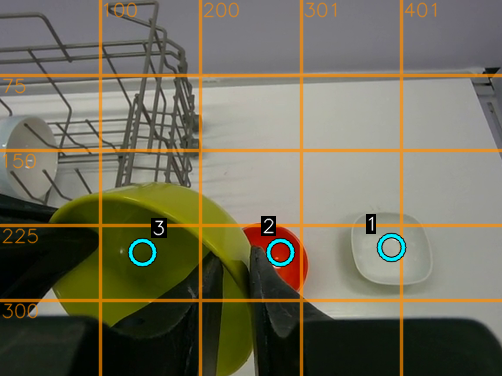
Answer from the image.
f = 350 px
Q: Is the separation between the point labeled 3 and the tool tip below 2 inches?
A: No.
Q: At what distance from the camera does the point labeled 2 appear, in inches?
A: 19
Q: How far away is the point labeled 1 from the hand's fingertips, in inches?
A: 16
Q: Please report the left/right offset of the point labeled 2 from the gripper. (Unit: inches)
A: right: 2
